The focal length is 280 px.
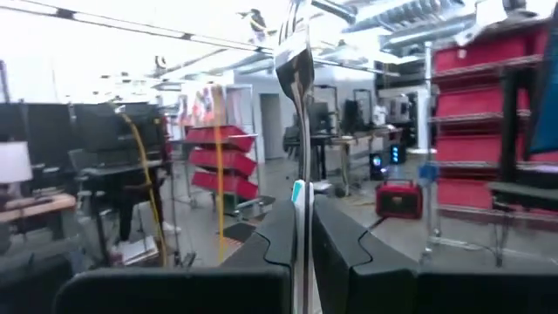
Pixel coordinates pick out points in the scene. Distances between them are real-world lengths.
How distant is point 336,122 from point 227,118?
165.4 centimetres

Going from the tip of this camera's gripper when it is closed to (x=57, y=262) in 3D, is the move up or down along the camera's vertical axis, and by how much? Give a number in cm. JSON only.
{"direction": "down", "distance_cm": 60.9}

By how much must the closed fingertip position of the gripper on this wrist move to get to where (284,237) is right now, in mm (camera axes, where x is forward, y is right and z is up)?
(-40, -9, 0)

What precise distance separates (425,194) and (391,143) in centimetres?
192.3

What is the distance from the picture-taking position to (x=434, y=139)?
2228mm

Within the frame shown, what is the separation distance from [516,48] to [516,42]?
0.036 metres

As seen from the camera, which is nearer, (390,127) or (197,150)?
(197,150)

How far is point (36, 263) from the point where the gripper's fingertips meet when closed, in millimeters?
2222

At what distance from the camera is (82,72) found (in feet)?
9.202

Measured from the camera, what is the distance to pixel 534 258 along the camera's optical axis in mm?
1760

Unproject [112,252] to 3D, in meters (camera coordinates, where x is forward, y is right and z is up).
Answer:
(2.432, -1.469, -0.803)

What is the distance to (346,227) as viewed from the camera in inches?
2.97

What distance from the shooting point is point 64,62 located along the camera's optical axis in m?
2.691

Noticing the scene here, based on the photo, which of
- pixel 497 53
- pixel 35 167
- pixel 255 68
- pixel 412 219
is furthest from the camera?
pixel 255 68

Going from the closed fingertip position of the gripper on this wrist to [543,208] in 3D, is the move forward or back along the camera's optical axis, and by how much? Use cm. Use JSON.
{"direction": "forward", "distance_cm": 76.0}

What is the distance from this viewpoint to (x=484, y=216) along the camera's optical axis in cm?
206.1

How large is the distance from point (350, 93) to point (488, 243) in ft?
10.549

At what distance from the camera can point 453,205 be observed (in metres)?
2.156

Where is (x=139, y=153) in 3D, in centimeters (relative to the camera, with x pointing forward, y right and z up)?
(230.7, -116.5, 5.7)

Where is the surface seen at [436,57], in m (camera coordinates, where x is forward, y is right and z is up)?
(2.034, 1.126, 0.746)

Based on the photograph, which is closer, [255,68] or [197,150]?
[197,150]

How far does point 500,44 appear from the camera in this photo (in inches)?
68.68

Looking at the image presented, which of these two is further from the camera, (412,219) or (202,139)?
(202,139)

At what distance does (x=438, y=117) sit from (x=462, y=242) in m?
0.975

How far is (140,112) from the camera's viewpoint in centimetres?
230.3

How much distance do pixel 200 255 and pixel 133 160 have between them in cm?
106.7

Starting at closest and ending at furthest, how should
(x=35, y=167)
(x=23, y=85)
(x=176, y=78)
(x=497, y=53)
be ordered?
(x=497, y=53)
(x=35, y=167)
(x=23, y=85)
(x=176, y=78)
